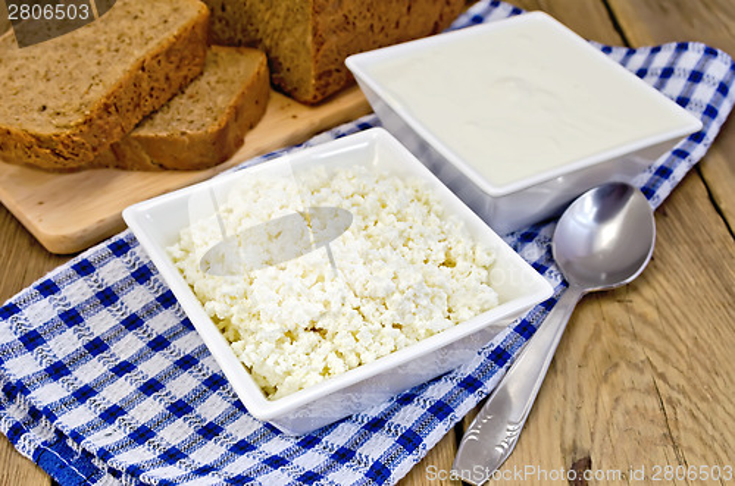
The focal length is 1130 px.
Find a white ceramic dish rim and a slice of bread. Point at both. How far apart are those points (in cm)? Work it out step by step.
White ceramic dish rim: at (353, 375), depth ≈ 36.9 cm
Slice of bread: at (200, 116), depth ≈ 50.6 cm
Gap across the image ≈ 12.2 cm
Depth gap = 50.6 - 36.9 = 13.7 cm
Total distance = √(gap across the image² + depth gap²) = √(12.2² + 13.7²) = 18.3 cm
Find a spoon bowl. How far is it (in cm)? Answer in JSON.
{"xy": [604, 237], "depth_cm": 46.1}
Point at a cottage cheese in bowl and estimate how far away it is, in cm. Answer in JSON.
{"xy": [346, 295], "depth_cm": 38.7}
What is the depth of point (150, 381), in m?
0.416
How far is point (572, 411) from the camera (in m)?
0.414
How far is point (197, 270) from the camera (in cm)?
40.5
